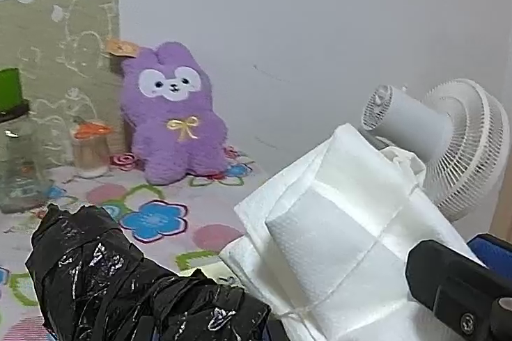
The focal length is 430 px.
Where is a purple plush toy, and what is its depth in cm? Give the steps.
Location: (165, 95)
Edge pixels: (131, 124), (211, 102)
Size in pixels = √((211 − 131)² + (124 − 102)²) = 83 px
True size ≈ 11.9 cm
Distance = focal length × true size / size in pixels = 430 × 11.9 / 83 = 61.7 cm
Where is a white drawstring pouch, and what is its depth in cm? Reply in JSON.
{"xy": [331, 230], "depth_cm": 12.5}
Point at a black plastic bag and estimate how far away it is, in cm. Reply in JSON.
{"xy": [95, 284], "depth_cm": 13.2}
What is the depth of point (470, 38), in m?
0.836
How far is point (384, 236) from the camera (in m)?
0.124
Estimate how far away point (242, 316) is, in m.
0.109
